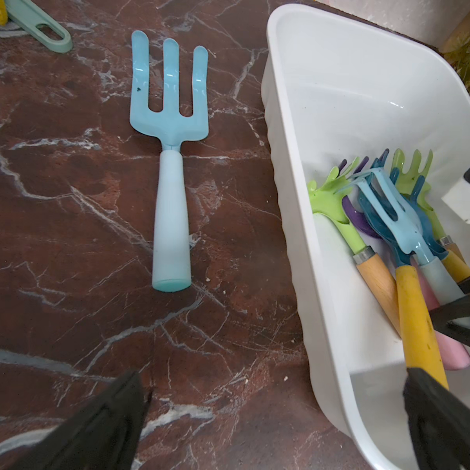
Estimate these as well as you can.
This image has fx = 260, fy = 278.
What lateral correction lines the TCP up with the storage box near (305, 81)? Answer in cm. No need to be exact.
Approximately 4 cm to the right.
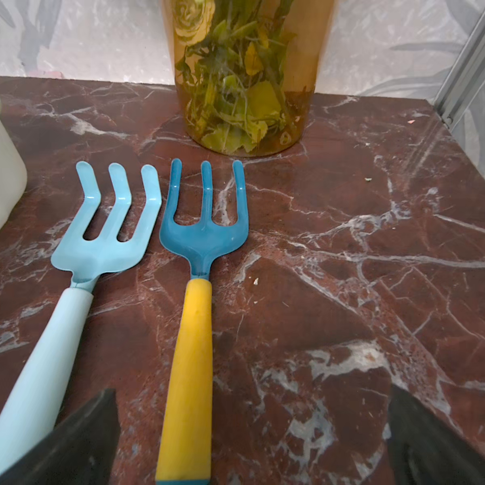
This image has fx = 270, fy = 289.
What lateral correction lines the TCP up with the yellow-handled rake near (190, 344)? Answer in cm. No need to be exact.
Approximately 4 cm to the left.
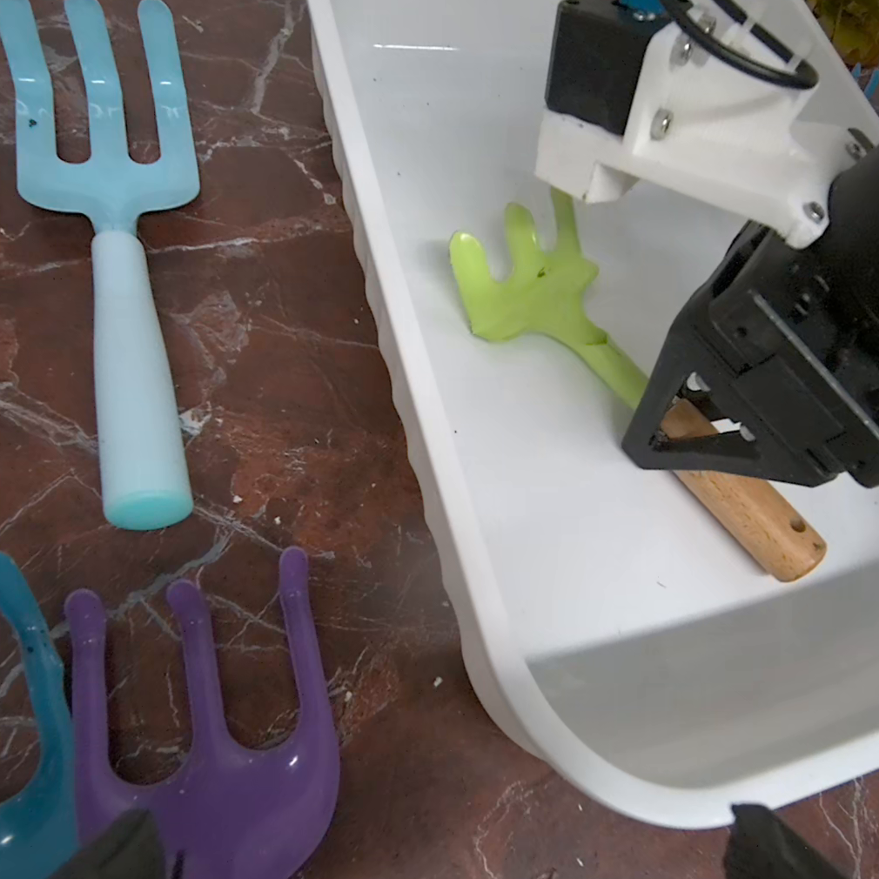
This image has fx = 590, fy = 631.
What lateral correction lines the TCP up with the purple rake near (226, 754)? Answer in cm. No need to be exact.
Approximately 6 cm to the left.
